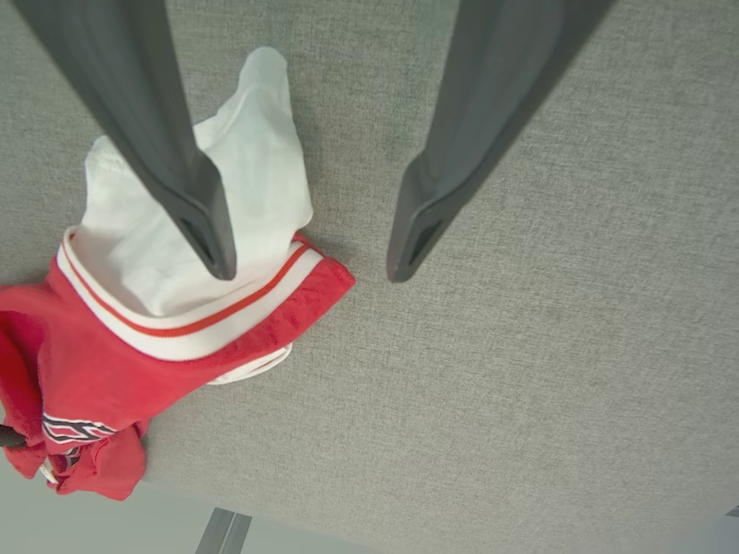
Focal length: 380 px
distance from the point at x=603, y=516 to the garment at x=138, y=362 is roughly 13 inches
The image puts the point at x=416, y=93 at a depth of 6 inches.
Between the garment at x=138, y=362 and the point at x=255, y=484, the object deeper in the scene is the point at x=255, y=484.
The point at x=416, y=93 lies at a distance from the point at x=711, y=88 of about 4 inches.
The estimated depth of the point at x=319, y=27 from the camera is 6 inches.
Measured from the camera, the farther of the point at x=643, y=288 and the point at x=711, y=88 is the point at x=643, y=288.
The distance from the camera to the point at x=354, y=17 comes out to 6 inches.
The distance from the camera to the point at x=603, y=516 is 11 inches.
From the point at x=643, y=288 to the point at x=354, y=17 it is 7 inches.
